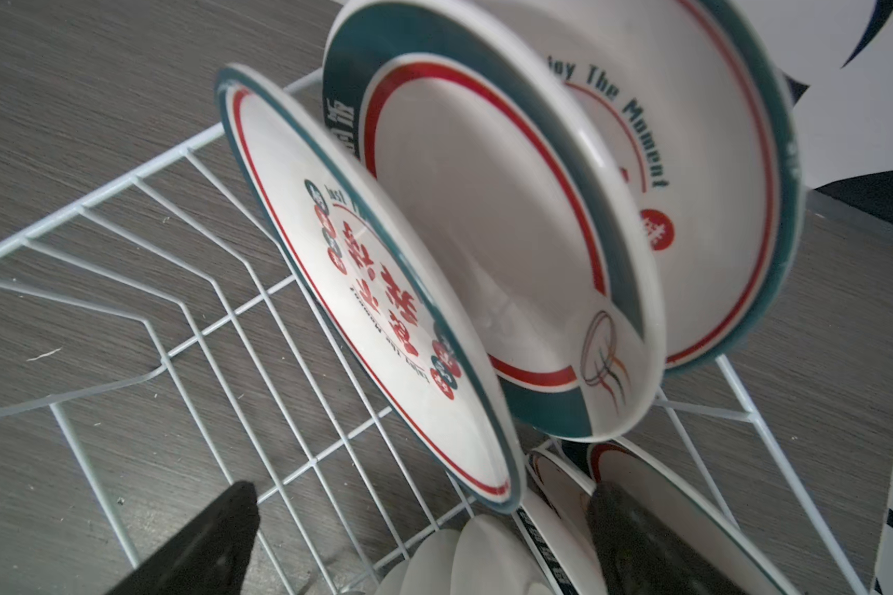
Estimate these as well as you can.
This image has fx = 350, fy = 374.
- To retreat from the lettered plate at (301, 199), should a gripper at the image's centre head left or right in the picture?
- right
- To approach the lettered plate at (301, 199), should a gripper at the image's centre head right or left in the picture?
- left
